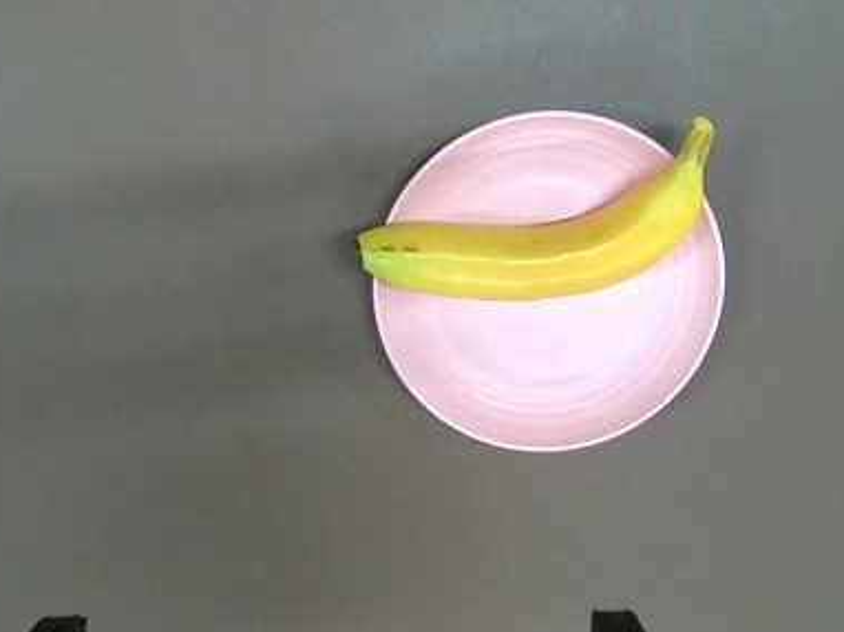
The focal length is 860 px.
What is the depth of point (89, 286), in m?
0.522
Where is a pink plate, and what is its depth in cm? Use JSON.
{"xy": [546, 374], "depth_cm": 51.7}
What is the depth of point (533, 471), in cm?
54.1
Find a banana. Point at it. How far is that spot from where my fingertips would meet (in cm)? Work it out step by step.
Where the fingertips would meet: pixel (340, 628), depth ≈ 16.4 cm
Banana: pixel (584, 253), depth ≈ 45.9 cm
Forward = object depth - fingertip depth = 45.9 - 16.4 = 29.5 cm
Right of the fingertips ≈ 11.1 cm
Down from the fingertips ≈ -9.4 cm
Distance = sqrt(forward^2 + right^2 + down^2) = sqrt(29.5^2 + 11.1^2 + (-9.4)^2) = 32.9 cm
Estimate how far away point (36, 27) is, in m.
0.483
